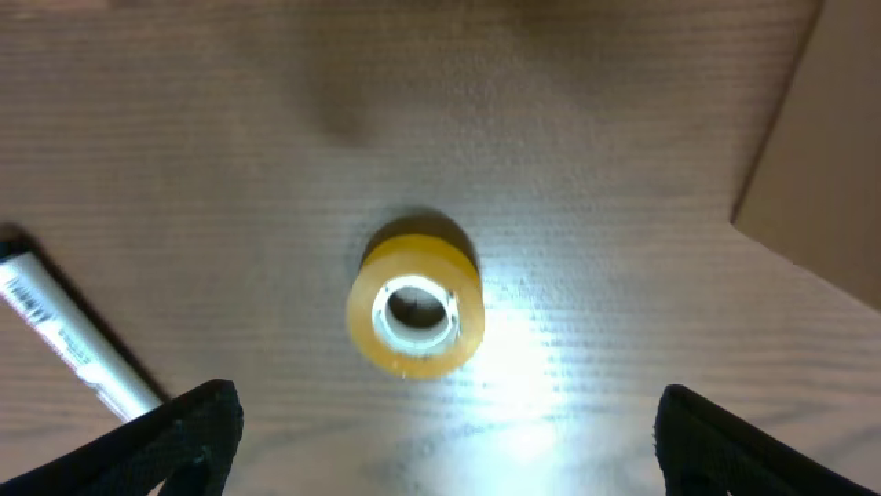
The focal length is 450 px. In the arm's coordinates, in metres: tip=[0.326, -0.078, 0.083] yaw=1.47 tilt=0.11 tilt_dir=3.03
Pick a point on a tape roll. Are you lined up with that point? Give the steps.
Tape roll: pixel (417, 262)
Going straight down, the gripper lands at: (441, 271)
Error right in the image ≈ -0.009 m
Error up in the image ≈ 0.003 m
Image right, in the arm's axes = (cos(yaw), sin(yaw)) = (cos(1.47), sin(1.47)) = (0.101, 0.995)
Image up, in the arm's axes = (-sin(yaw), cos(yaw)) = (-0.995, 0.101)
Move = error right × image right + error up × image up = -0.009 × (0.101, 0.995) + 0.003 × (-0.995, 0.101) = (-0.004, -0.009) m
Goal = tip + move = (0.326, -0.078) + (-0.004, -0.009) = (0.322, -0.087) m
Length of the move = √((-0.004)² + (-0.009)²) = 0.010 m
Lined up (within 0.02 m)? 0.010 < 0.02, so yes
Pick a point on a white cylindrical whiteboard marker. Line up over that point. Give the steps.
White cylindrical whiteboard marker: pixel (32, 291)
Going straight down, the gripper lands at: (441, 271)
Error right in the image ≈ -0.166 m
Error up in the image ≈ -0.015 m
Image right, in the arm's axes = (cos(yaw), sin(yaw)) = (cos(1.47), sin(1.47)) = (0.101, 0.995)
Image up, in the arm's axes = (-sin(yaw), cos(yaw)) = (-0.995, 0.101)
Move = error right × image right + error up × image up = -0.166 × (0.101, 0.995) + (-0.015) × (-0.995, 0.101) = (-0.002, -0.167) m
Goal = tip + move = (0.326, -0.078) + (-0.002, -0.167) = (0.324, -0.245) m
Length of the move = √((-0.002)² + (-0.167)²) = 0.167 m
Lined up before moving (within 0.02 m)? 0.167 ≥ 0.02, so no
